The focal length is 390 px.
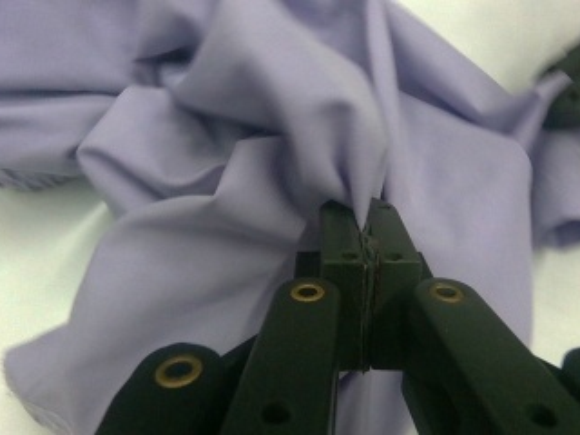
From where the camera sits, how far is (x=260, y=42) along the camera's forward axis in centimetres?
9.9

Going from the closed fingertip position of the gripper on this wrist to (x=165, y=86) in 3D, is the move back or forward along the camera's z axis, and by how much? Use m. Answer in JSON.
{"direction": "forward", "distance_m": 0.025}

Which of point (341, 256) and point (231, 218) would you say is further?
point (231, 218)

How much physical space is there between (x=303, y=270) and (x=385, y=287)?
0.019 m

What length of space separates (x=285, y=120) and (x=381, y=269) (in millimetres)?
46

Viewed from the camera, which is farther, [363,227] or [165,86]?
[165,86]

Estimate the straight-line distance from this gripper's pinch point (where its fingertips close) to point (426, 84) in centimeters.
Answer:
6.8

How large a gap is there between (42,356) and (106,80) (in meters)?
0.087

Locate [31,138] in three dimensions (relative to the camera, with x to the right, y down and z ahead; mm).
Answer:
(-77, -24, 123)

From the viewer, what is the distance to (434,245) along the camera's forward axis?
100mm

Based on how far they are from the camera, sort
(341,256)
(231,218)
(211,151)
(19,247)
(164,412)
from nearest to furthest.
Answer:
(164,412)
(341,256)
(231,218)
(211,151)
(19,247)

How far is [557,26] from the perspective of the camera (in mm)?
202

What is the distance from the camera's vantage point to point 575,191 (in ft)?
0.396

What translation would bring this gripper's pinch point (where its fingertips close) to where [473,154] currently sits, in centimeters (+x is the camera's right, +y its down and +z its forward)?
(3.9, -2.7, 0.5)

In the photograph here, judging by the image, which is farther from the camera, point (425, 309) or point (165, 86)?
point (165, 86)

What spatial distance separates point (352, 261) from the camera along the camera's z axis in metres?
0.078

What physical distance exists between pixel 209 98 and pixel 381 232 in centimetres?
6.7

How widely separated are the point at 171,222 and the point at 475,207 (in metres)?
0.081

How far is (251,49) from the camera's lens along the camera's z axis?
0.098 metres

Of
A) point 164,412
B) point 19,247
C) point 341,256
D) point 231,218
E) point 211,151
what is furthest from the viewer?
point 19,247

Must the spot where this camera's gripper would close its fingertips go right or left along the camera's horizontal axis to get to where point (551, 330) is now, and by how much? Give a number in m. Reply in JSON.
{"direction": "right", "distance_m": 0.072}

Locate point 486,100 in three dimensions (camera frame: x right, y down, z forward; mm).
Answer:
(69, -41, 133)

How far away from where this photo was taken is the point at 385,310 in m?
0.079

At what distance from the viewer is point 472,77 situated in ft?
0.441

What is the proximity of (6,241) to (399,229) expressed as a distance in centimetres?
15.5

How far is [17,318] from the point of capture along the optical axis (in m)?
0.146

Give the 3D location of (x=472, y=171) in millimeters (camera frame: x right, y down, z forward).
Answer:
(54, -14, 114)
